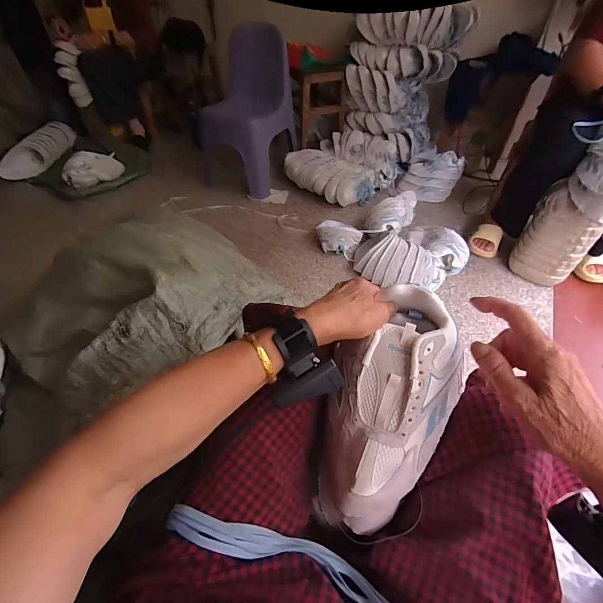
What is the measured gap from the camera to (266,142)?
1414 millimetres

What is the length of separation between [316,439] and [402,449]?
0.435 ft

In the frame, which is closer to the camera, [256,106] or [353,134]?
[256,106]

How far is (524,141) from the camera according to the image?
115.7 centimetres

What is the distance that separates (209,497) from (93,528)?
146 mm

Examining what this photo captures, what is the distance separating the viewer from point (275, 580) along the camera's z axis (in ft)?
1.02

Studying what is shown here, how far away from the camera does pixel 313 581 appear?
0.984ft

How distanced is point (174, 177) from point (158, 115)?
2.132 feet

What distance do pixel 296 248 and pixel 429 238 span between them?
479 millimetres

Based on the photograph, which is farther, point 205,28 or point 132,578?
point 205,28

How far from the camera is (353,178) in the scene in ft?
4.61

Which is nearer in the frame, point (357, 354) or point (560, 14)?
point (357, 354)

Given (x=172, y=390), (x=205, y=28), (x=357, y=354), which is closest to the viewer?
(x=172, y=390)

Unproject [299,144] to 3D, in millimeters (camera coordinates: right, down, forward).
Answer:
(-10, -786, 1652)

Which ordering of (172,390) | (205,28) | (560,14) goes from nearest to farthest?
1. (172,390)
2. (560,14)
3. (205,28)

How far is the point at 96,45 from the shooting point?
1.62m

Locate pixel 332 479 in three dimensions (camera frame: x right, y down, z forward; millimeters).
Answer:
(36, 207, 383)

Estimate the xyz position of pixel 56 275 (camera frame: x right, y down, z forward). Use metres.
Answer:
(-0.534, -0.056, 0.717)

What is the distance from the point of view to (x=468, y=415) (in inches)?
14.14

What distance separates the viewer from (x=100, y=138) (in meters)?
1.85

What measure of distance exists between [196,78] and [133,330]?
1.91 m

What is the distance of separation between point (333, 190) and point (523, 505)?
1.27 m

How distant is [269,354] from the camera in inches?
11.36
